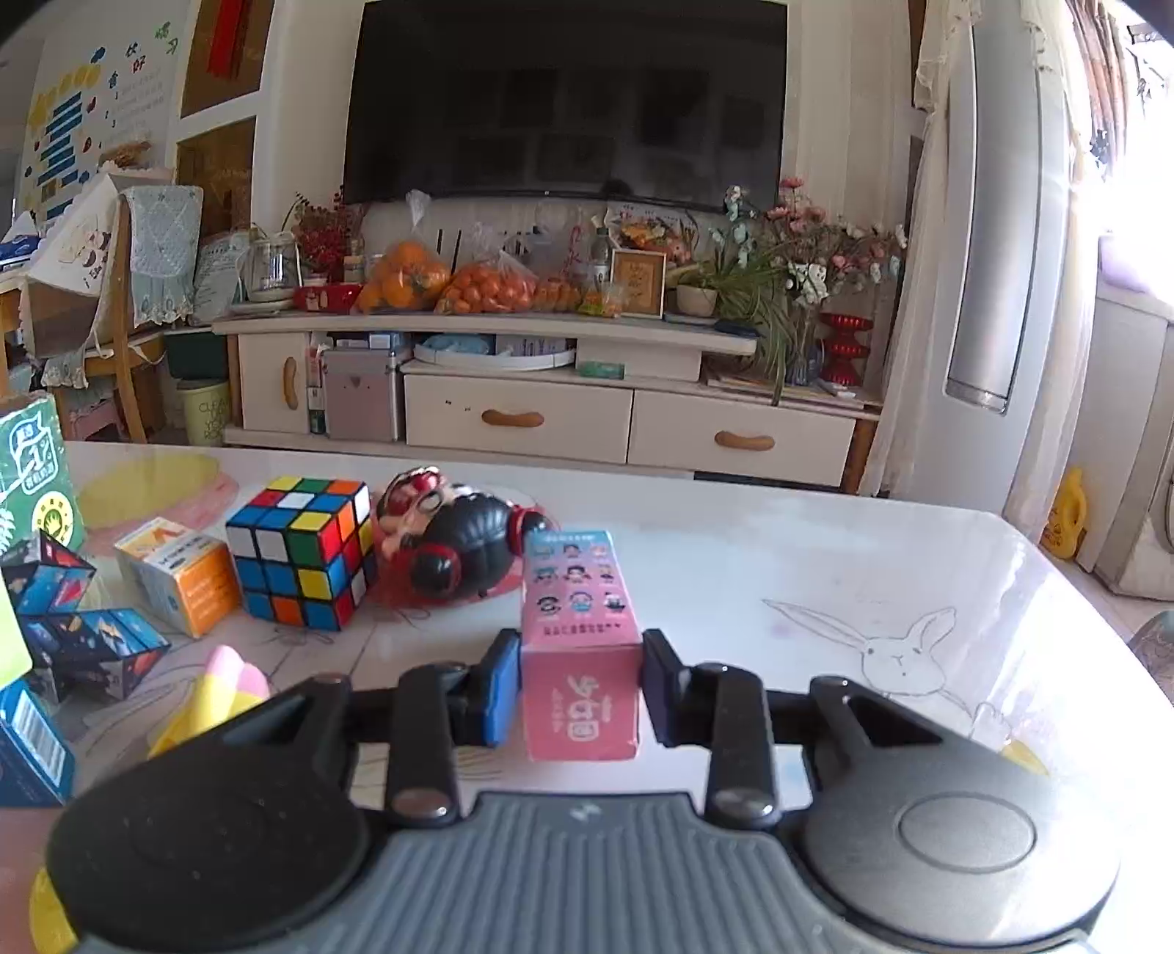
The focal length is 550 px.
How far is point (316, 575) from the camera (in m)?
0.199
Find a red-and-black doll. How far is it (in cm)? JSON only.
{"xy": [448, 551], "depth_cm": 20.5}
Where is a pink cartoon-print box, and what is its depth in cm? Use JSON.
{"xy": [577, 588], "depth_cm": 14.3}
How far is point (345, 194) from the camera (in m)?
1.213
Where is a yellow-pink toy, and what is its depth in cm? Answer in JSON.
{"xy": [213, 698], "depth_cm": 12.9}
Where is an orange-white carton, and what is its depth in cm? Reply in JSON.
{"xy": [177, 580], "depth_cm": 18.0}
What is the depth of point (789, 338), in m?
1.149
